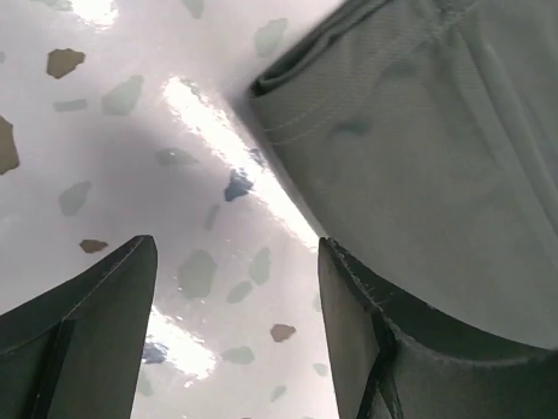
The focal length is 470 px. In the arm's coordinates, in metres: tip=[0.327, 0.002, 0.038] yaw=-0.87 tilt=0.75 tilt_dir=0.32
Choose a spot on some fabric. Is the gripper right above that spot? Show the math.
Fabric: at (450, 124)
Spot straight below the gripper: (212, 224)
Error right in the picture: about 0.106 m
Error up in the picture: about 0.036 m
Picture right, in the arm's axes = (cos(yaw), sin(yaw)) = (cos(-0.87), sin(-0.87)) = (0.645, -0.764)
Picture up, in the arm's axes = (-sin(yaw), cos(yaw)) = (0.764, 0.645)
Move = error right * picture right + error up * picture up = 0.106 * (0.645, -0.764) + 0.036 * (0.764, 0.645) = (0.096, -0.058) m
Goal = tip + move = (0.327, 0.002) + (0.096, -0.058) = (0.423, -0.056) m
Distance to move = sqrt(0.096^2 + (-0.058)^2) = 0.112 m
Lined up (within 0.02 m)? 0.112 >= 0.02, so no
